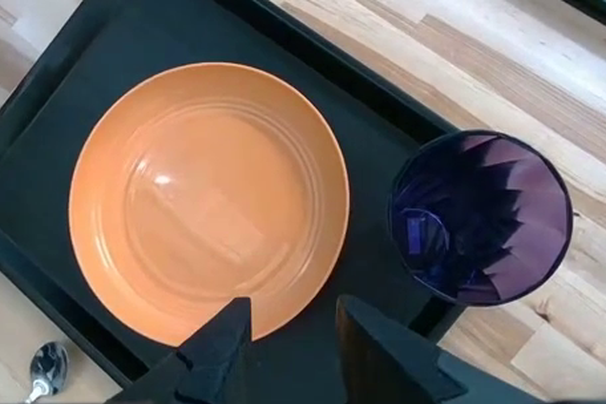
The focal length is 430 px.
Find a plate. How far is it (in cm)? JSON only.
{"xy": [210, 194], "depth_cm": 40.4}
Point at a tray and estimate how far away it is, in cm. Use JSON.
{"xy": [124, 39], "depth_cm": 43.4}
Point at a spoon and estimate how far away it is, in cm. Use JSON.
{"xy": [51, 363], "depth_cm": 40.4}
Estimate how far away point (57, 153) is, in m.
0.436
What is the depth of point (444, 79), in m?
0.384
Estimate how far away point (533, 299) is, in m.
0.357
